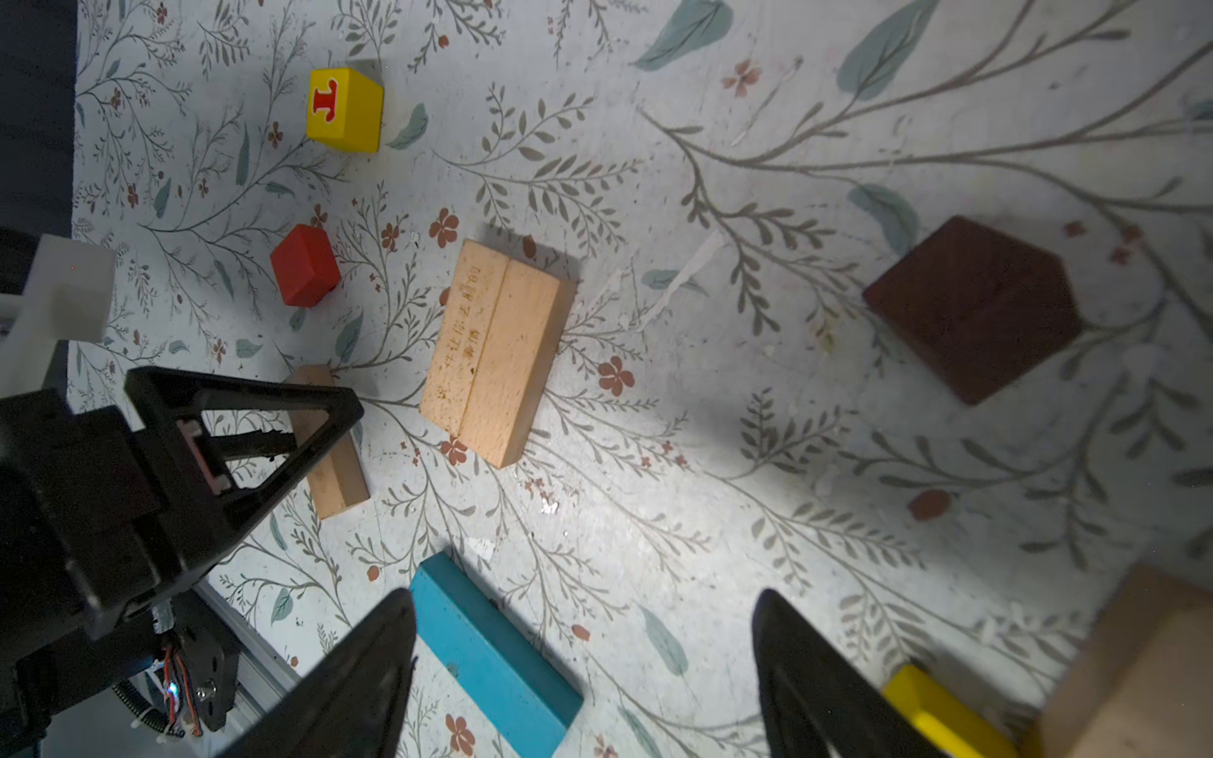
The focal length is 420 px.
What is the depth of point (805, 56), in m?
0.129
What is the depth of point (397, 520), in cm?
22.0
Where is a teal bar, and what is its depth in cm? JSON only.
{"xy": [524, 696], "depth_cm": 17.2}
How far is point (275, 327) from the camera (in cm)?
26.0
